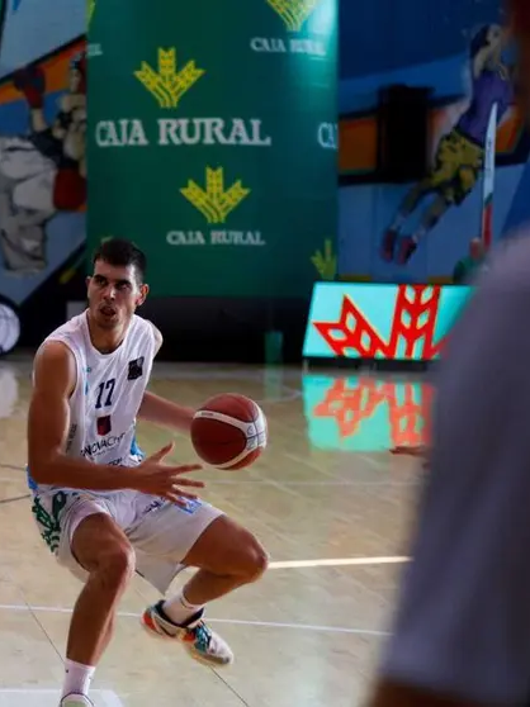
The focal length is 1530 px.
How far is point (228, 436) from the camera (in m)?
5.129
